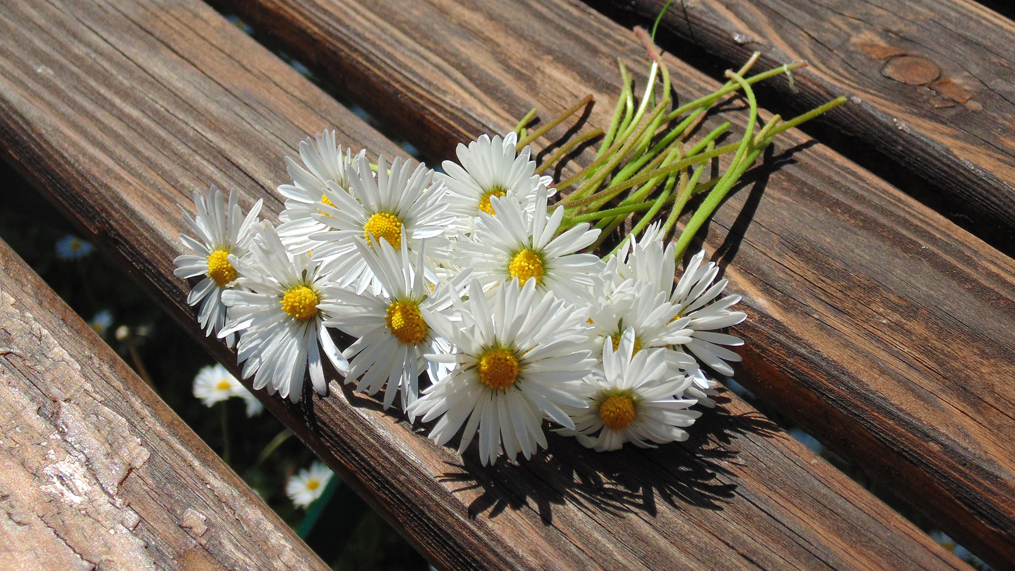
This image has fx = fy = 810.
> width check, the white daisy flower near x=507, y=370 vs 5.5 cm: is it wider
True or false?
false
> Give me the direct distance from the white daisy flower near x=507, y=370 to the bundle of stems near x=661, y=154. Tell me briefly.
About 7.0 cm.
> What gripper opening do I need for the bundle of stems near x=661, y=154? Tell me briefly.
Somewhere near 4.1 cm.
